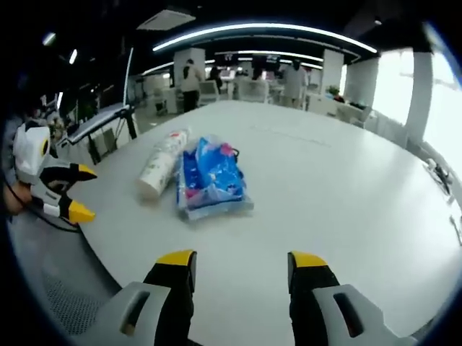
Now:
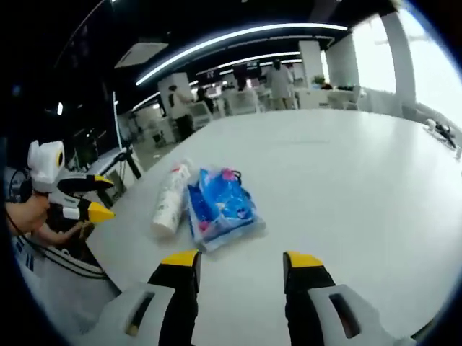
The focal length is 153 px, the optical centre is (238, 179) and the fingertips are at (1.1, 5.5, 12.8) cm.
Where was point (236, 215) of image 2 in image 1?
[226, 190]
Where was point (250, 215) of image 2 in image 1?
[240, 193]
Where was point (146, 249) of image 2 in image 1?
[127, 206]
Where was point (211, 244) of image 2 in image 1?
[194, 213]
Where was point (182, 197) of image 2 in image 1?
[175, 161]
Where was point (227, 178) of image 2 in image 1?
[225, 153]
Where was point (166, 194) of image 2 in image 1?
[159, 155]
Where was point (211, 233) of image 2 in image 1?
[197, 202]
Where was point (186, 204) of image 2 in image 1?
[177, 169]
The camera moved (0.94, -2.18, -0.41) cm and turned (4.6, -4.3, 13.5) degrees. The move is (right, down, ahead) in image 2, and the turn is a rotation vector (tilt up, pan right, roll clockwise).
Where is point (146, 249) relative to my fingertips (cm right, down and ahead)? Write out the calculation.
Match in image 1: (127, 206)
Lens distortion: too large to triangulate
Depth: about 25.2 cm
Right of the camera: about -19.1 cm
Down from the camera: about 14.5 cm
From the fingertips = (right, down, depth) - fingertips = (-19.1, 14.5, 25.2) - (1.1, 5.5, 12.8) = (-20.2, 9.0, 12.4) cm
If I closed now, would that point be between the fingertips? no
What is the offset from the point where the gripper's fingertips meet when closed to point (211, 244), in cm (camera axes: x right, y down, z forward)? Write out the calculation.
Match in image 1: (194, 213)
Lens distortion: too large to triangulate
Depth: about 21.6 cm
Right of the camera: about -4.2 cm
Down from the camera: about 10.0 cm
From the fingertips = (right, down, depth) - fingertips = (-4.2, 10.0, 21.6) - (1.1, 5.5, 12.8) = (-5.3, 4.5, 8.8) cm
If I closed now, would that point be between the fingertips? no
